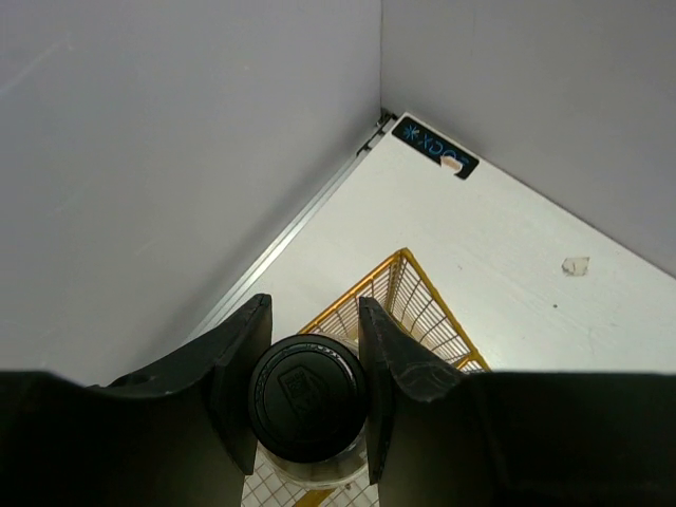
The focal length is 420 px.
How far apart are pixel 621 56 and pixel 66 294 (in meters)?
0.448

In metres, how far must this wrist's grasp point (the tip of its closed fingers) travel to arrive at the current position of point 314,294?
0.323

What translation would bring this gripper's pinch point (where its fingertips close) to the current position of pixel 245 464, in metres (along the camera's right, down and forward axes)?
(-0.016, 0.036, -0.044)

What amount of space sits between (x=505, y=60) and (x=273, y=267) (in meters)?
0.316

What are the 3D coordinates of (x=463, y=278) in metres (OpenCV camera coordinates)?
(0.147, 0.023, 0.459)

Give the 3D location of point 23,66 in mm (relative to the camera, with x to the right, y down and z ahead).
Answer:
(-150, -94, 200)

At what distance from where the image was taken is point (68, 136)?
0.787 ft

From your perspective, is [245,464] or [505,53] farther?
[505,53]

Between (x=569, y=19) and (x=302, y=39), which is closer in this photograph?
(x=569, y=19)

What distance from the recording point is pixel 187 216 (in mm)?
374

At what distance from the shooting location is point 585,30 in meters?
0.299

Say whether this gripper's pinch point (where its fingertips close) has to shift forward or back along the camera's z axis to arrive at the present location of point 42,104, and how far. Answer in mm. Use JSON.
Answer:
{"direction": "forward", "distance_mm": 69}

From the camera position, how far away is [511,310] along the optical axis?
443mm

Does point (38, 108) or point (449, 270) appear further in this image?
point (449, 270)

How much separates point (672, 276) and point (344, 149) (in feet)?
1.301

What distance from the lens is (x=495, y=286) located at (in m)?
0.452

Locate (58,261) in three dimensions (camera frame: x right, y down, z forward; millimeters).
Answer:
(-192, 3, 290)

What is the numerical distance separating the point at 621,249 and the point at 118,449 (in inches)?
20.81

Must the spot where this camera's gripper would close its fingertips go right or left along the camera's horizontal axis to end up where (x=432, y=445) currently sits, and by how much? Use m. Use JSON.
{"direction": "right", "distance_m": 0.018}

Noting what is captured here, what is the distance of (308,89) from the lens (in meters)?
0.404

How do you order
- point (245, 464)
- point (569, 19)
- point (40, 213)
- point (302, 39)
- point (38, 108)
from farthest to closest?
point (302, 39)
point (569, 19)
point (40, 213)
point (38, 108)
point (245, 464)

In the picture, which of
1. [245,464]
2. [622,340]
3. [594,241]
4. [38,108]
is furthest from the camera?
[594,241]

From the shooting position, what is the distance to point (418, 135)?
0.519m

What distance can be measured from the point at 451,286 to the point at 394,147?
0.618 feet

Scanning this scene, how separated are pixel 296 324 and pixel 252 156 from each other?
18.7cm

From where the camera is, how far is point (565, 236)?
0.461 meters

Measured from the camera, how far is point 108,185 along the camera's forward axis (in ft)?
0.932
